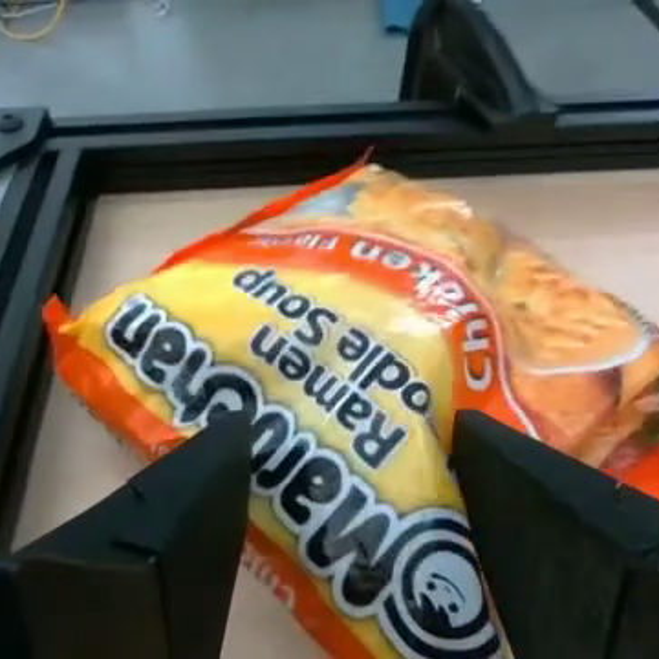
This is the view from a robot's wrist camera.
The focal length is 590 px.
Prompt: The gripper tips — how far from the orange Maruchan packet at (383, 348)?
Response: 0.019 metres.

